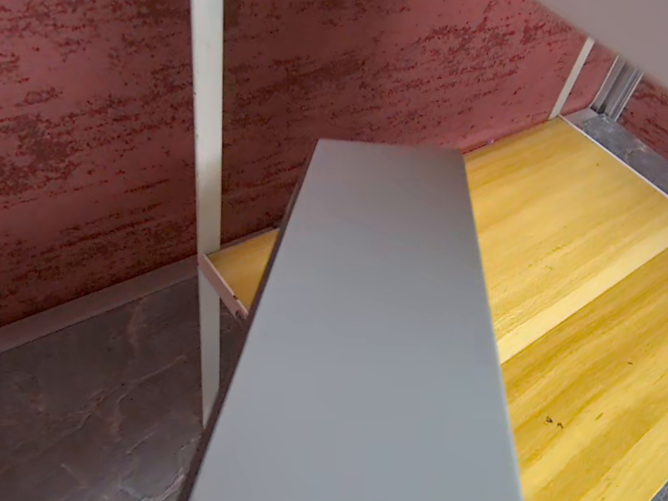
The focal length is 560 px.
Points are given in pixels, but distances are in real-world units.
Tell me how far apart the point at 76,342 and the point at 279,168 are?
0.22 m

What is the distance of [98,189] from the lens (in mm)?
413

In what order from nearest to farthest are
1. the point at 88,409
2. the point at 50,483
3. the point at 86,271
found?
1. the point at 50,483
2. the point at 88,409
3. the point at 86,271

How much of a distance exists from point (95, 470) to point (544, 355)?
27.9 cm

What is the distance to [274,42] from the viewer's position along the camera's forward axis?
0.43 metres

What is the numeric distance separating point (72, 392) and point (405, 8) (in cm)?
38.6

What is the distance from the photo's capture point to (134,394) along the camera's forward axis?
388 mm

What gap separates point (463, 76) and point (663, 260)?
0.34 m

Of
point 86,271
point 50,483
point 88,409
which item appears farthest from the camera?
point 86,271

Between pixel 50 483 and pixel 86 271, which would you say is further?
pixel 86 271

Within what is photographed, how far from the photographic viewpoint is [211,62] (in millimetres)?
220

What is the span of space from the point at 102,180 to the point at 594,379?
341mm

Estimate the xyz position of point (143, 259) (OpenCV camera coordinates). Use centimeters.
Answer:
(-16.2, 0.9, 48.1)

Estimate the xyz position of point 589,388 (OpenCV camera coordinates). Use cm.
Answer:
(11.9, 6.1, 25.7)

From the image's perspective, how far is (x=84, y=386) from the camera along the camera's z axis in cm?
38.6

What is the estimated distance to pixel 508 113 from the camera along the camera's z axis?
728mm

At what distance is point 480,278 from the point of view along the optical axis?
10.0 centimetres

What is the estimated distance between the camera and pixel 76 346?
40.7 centimetres

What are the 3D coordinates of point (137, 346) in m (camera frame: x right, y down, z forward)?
(-0.147, 0.069, 0.415)

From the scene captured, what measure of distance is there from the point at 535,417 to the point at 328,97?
1.108 ft

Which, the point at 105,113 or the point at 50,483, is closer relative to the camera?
the point at 50,483

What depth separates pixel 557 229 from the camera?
0.33 m
